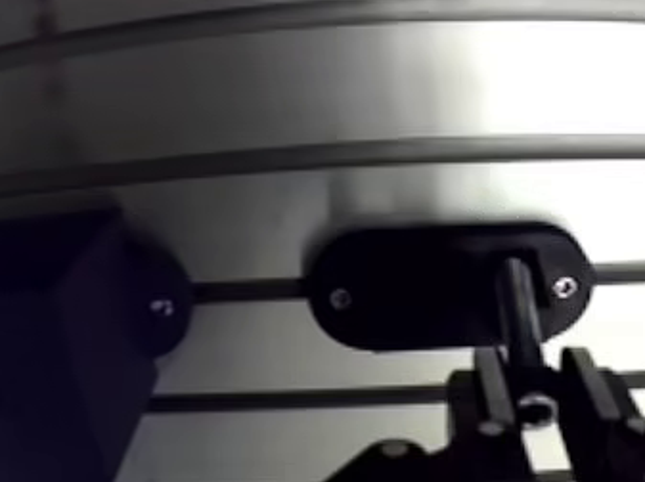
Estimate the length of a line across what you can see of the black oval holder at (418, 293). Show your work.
Physical size: about 10.8 cm
Edges: (301, 291), (595, 278)
Apparent size = sqrt((595 - 301)^2 + (291 - 278)^2) = 294 px
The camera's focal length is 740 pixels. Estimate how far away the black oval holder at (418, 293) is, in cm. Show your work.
Distance from the camera = focal length * physical size / apparent size = 740 * 10.8 / 294 = 27.2 cm
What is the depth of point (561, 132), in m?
0.25
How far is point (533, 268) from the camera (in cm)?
25.7
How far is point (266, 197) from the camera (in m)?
0.26
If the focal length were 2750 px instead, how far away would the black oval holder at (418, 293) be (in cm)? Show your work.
Distance from the camera = focal length * physical size / apparent size = 2750 * 10.8 / 294 = 101.0 cm
